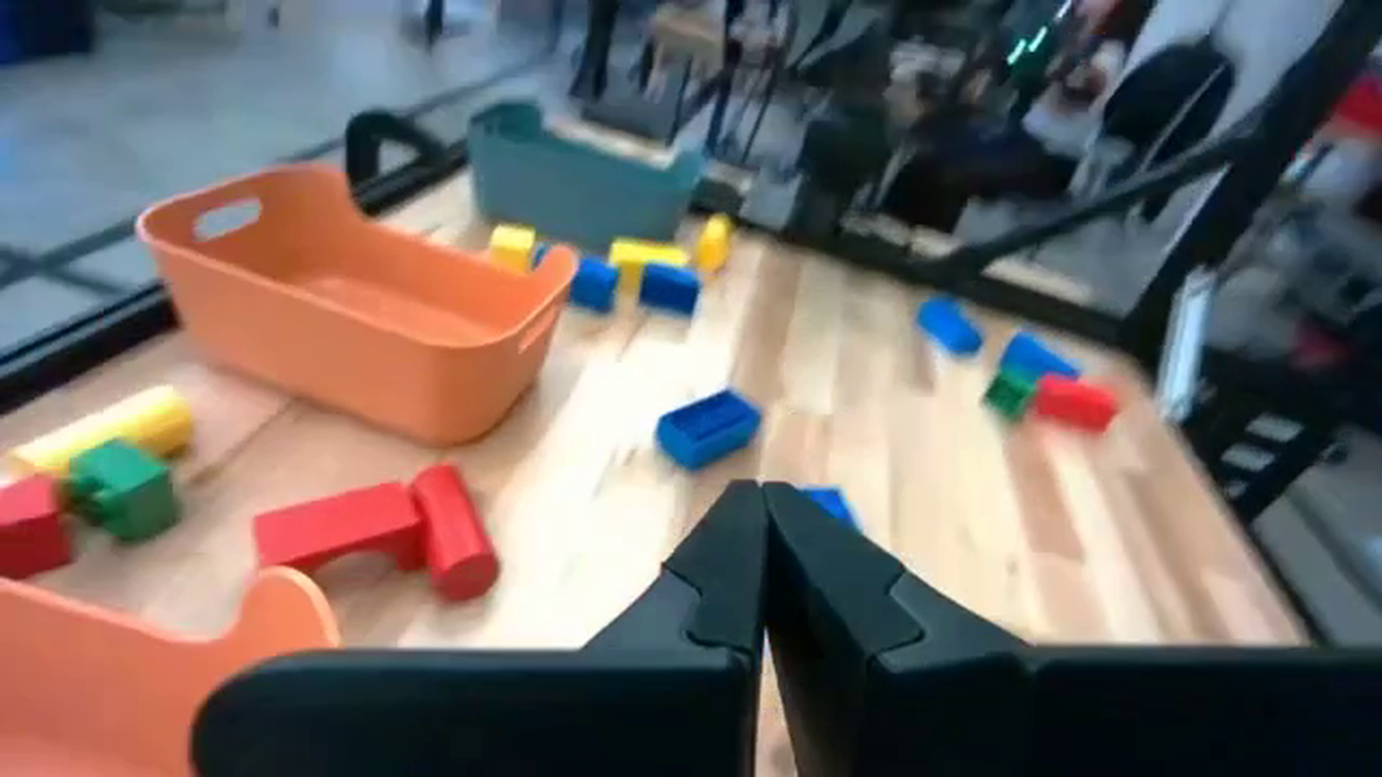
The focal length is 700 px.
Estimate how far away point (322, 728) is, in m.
0.037
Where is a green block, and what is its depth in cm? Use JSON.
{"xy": [122, 495], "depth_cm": 28.3}
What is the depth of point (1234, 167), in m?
0.702
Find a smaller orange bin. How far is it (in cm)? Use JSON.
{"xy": [353, 335], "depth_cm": 34.7}
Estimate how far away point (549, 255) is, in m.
0.450
